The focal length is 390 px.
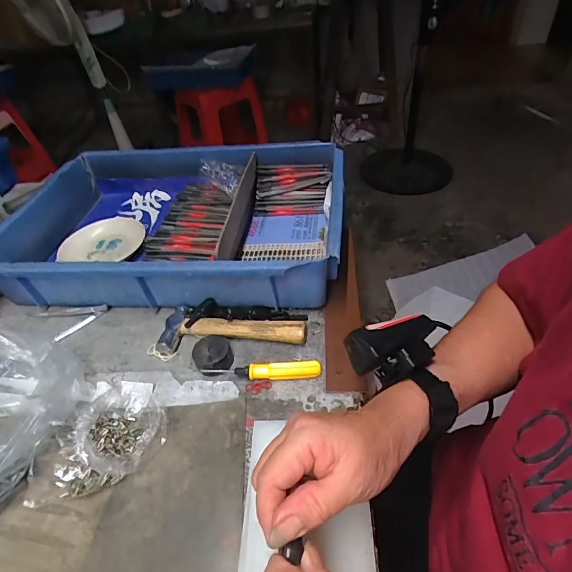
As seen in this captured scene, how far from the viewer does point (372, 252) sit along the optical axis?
1.576 m

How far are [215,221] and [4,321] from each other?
0.297 m

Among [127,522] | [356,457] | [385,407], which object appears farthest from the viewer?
[127,522]

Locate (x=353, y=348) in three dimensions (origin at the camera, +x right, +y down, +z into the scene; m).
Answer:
(0.051, 0.048, 0.297)

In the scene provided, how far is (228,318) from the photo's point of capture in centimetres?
43.0

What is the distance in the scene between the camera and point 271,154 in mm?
607

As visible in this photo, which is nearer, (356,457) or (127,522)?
(356,457)

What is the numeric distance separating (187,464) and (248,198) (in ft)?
1.277

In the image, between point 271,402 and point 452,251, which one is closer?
point 271,402

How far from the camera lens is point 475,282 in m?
1.002

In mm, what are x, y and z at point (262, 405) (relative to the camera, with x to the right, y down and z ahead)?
(-23, 112, 367)

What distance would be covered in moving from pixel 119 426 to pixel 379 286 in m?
1.125

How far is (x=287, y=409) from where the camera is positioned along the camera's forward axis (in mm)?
359

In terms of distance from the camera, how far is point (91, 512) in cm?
31.0

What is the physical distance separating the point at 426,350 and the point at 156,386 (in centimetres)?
26.3

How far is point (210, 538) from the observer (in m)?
0.287

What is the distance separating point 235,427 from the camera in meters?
0.351

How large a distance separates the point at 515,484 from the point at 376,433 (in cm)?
8.1

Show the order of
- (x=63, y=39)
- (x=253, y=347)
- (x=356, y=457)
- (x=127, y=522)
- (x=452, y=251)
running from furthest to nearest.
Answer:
(x=63, y=39) > (x=452, y=251) > (x=253, y=347) > (x=127, y=522) > (x=356, y=457)

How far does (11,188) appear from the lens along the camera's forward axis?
0.740m

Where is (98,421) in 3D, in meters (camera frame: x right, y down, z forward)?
(-0.172, 0.125, 0.357)

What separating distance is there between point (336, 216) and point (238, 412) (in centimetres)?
22.9
